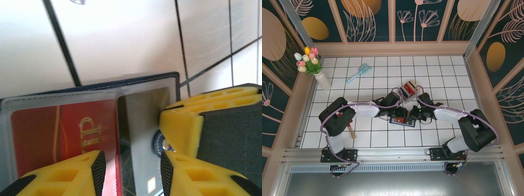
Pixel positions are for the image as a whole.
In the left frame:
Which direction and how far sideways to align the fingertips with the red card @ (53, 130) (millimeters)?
Seen from the wrist camera, the red card @ (53, 130) is offset from the fingertips by 38 mm left.
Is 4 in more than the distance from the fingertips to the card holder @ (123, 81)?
yep
